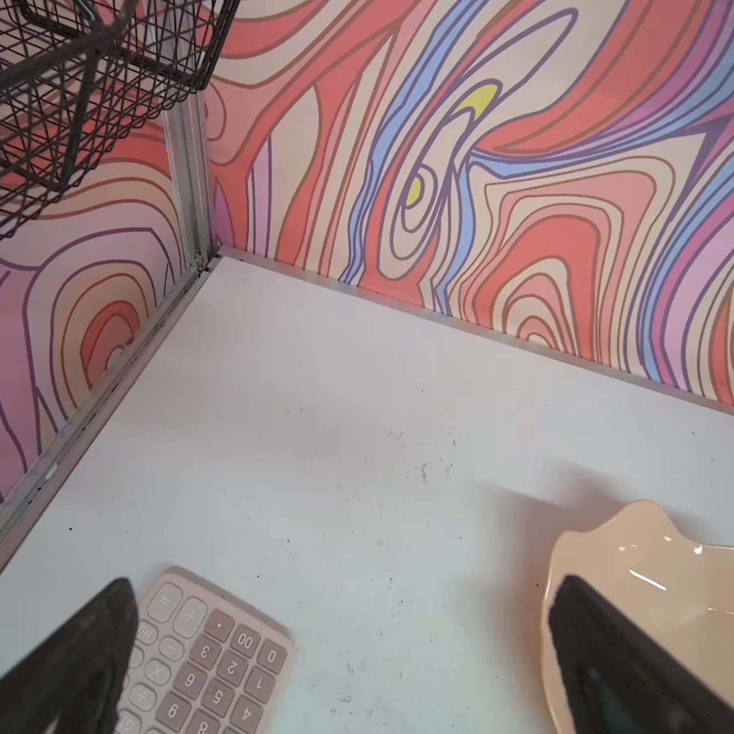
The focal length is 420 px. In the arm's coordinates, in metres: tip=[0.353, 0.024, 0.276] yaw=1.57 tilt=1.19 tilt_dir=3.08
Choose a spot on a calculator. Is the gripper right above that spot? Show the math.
Calculator: pixel (210, 657)
Where the gripper would land: (275, 710)
Error right in the image ~ -0.047 m
Error up in the image ~ 0.028 m
Image right, in the arm's axes = (cos(yaw), sin(yaw)) = (cos(1.57), sin(1.57)) = (0.001, 1.000)
Image up, in the arm's axes = (-sin(yaw), cos(yaw)) = (-1.000, 0.001)
Move = error right * image right + error up * image up = -0.047 * (0.001, 1.000) + 0.028 * (-1.000, 0.001) = (-0.028, -0.047) m
Goal = tip + move = (0.353, 0.024) + (-0.028, -0.047) = (0.325, -0.023) m
Length of the move = sqrt((-0.028)**2 + (-0.047)**2) = 0.055 m
Lined up (within 0.02 m)? 0.055 >= 0.02, so no
